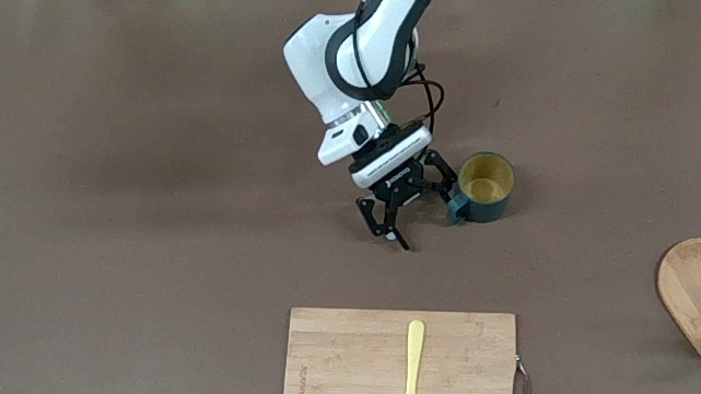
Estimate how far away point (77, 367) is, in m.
1.053
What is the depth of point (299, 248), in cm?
111.6
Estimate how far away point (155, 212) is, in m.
1.139
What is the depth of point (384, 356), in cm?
103.3
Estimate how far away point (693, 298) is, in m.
1.063
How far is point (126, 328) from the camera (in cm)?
107.4
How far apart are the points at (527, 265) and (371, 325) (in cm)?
25.4
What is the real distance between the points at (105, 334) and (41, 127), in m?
0.374
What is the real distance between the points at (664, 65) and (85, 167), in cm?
96.9
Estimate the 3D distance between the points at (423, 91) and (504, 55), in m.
0.154
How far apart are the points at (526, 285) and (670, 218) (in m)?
0.252
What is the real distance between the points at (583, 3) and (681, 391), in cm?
66.4
